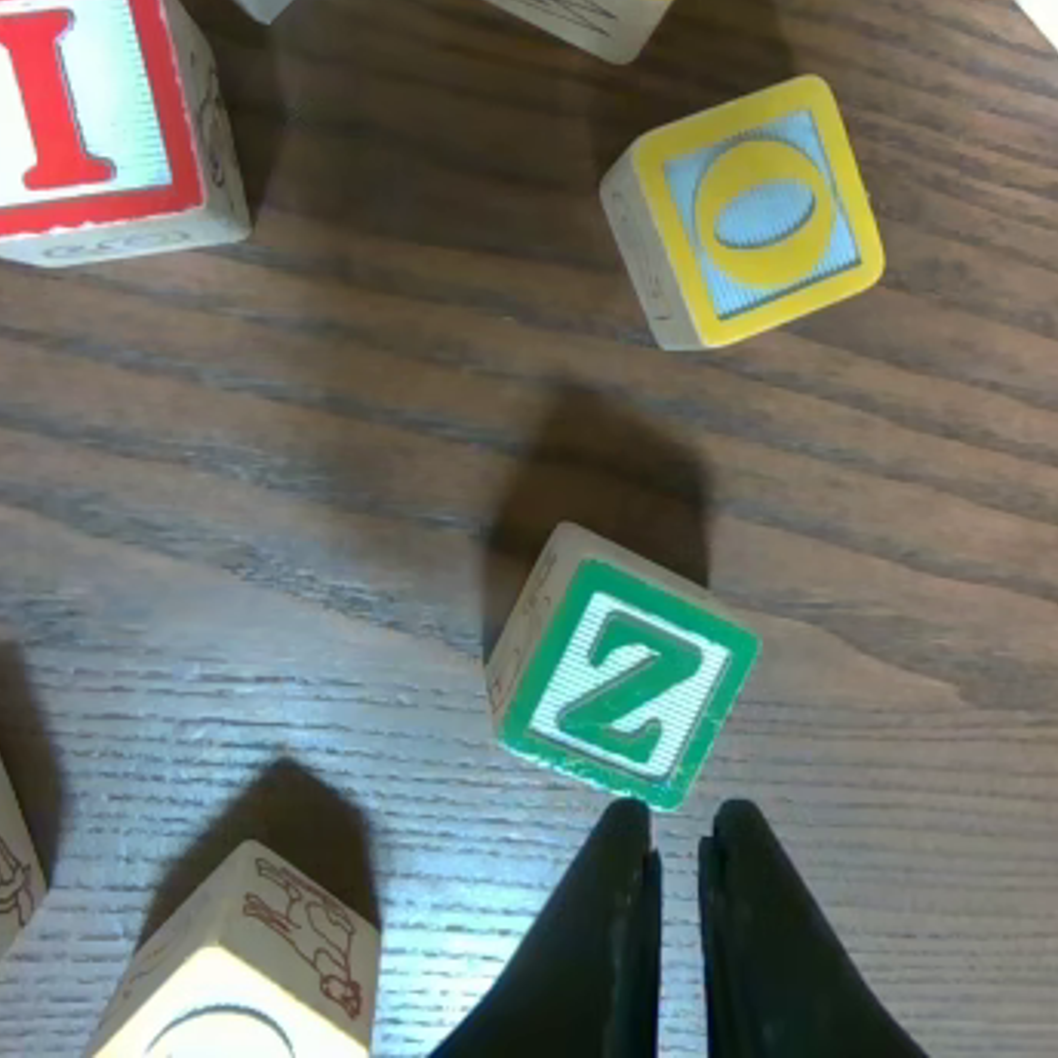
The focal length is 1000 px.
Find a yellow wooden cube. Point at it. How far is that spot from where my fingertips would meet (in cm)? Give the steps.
Where the fingertips would meet: pixel (661, 858), depth ≈ 9.5 cm
Yellow wooden cube: pixel (250, 979), depth ≈ 13.6 cm
Ahead = object depth - fingertip depth = 13.6 - 9.5 = 4.1 cm
Right of the fingertips ≈ -5.7 cm
Down from the fingertips ≈ 3.1 cm
Straight-line distance = √(ahead² + right² + down²) = √(4.1² + (-5.7)² + 3.1²) = 7.7 cm
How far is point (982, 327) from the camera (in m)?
0.178
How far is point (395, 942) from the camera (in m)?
0.171
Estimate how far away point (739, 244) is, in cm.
13.6
